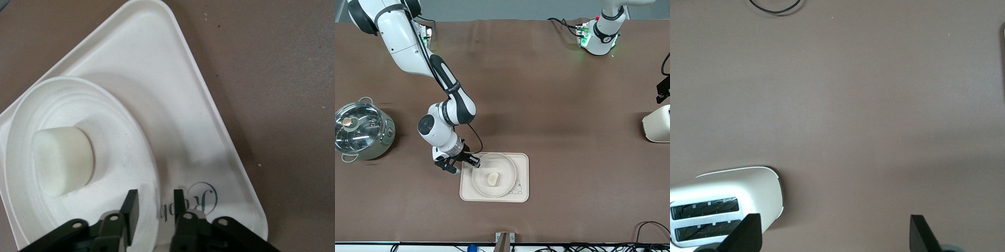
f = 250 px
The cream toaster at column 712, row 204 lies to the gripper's left.
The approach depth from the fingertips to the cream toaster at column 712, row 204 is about 12.9 in.
